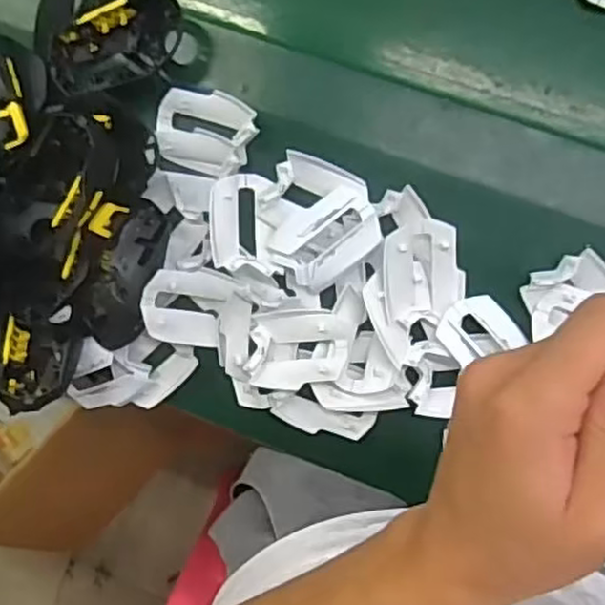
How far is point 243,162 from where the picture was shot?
0.557m

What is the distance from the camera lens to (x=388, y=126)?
562 mm

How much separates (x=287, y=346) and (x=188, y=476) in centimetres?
77.8

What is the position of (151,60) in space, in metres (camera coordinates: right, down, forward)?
(-0.117, -0.183, 0.558)

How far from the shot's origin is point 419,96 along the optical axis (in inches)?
22.04

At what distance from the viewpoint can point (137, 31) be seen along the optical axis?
56.7cm

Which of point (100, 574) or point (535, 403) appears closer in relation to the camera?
point (535, 403)

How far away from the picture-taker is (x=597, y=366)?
0.745 feet

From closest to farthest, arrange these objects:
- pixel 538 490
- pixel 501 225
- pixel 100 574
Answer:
pixel 538 490
pixel 501 225
pixel 100 574

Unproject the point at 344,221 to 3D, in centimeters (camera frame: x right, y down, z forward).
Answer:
(3.0, -5.9, 54.9)

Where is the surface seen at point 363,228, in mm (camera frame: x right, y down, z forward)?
(43, -54, 543)

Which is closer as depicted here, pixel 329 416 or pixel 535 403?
pixel 535 403

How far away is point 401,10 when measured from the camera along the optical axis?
564mm

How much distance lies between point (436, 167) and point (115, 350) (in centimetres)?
28.8

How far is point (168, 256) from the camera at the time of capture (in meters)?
0.575

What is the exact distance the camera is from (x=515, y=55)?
554mm

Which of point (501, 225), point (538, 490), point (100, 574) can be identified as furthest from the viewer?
point (100, 574)

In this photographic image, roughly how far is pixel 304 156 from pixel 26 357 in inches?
10.96

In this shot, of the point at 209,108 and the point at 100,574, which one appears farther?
the point at 100,574

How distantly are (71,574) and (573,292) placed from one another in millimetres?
1179

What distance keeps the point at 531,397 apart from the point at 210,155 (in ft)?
1.281

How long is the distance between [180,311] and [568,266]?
28.8cm

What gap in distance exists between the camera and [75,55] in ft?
1.887
